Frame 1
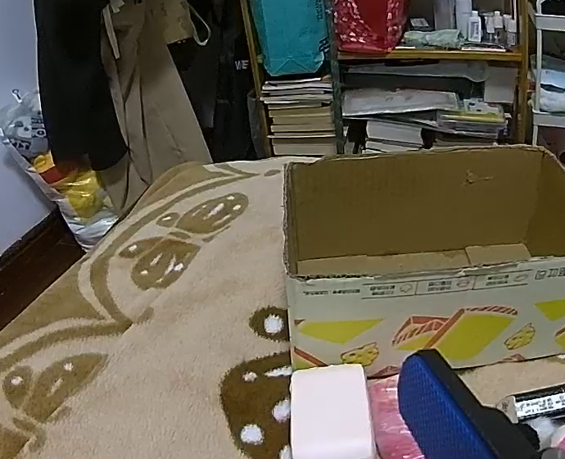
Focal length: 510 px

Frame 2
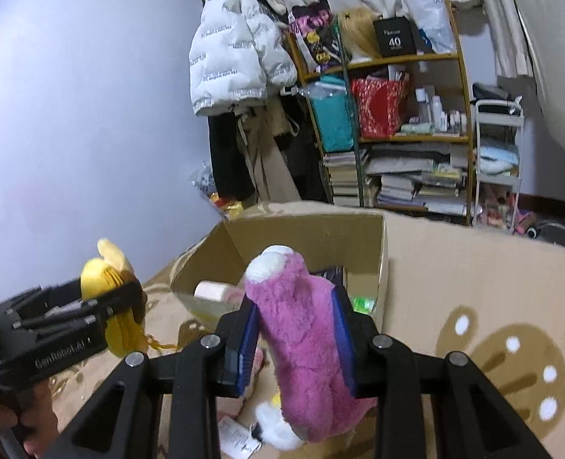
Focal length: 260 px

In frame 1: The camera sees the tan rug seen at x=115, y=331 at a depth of 18.0 in.
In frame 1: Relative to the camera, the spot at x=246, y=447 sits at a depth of 13.2 in.
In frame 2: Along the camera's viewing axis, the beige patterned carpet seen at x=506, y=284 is 10.0 in out.
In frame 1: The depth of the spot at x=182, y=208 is 25.6 in.
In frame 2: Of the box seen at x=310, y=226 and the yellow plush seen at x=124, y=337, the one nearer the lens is the yellow plush.
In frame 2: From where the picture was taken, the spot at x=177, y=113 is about 46.9 in away.
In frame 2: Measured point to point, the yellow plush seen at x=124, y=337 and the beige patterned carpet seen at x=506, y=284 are 17.6 in apart.
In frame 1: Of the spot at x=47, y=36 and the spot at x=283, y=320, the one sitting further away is the spot at x=47, y=36.
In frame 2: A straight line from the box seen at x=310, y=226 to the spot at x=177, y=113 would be 47.7 in long.
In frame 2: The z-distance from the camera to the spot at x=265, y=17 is 32.9 in.
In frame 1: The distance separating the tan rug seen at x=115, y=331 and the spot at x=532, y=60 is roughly 43.3 in.
